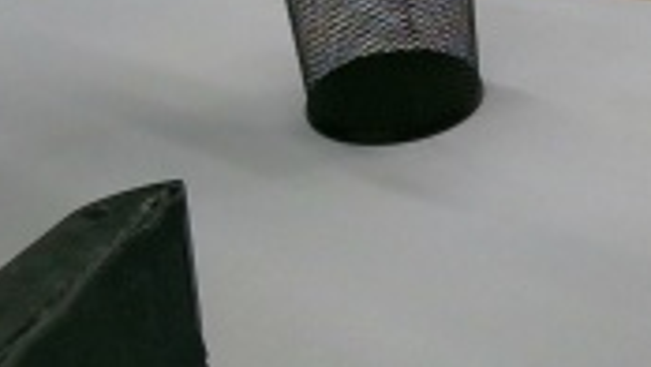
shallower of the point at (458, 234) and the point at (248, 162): the point at (458, 234)
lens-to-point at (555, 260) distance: 26.6 cm
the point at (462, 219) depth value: 29.5 cm
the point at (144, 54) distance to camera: 48.8 cm
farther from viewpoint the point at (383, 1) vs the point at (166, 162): the point at (166, 162)
